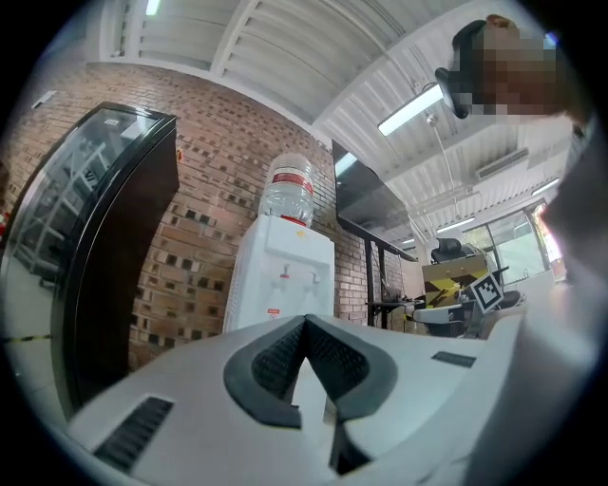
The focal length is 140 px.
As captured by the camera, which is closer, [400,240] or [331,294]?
[331,294]

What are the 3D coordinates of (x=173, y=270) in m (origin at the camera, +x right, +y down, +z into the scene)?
(-0.587, 0.127, 0.504)

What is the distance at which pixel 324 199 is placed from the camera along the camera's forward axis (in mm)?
1350

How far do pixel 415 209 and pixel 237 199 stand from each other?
183.91 inches

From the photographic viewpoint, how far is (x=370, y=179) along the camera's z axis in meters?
1.18

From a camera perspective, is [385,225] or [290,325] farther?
[385,225]

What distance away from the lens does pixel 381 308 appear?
2.822 ft

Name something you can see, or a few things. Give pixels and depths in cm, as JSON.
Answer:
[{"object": "bottle", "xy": [288, 194], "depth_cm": 57.9}]

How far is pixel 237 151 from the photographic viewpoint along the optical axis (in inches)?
35.00

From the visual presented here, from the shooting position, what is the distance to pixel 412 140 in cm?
196.2

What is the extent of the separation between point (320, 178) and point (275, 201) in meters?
1.04

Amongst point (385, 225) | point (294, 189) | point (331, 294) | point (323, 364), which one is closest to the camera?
point (323, 364)

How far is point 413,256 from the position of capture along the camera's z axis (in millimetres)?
1335

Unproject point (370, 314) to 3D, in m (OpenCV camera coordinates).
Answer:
(0.450, 0.495, 0.859)

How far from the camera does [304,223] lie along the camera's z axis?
0.58 metres

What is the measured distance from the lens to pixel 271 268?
39.0 centimetres

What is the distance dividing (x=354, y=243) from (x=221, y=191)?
1280 millimetres

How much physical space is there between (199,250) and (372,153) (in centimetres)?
309.6
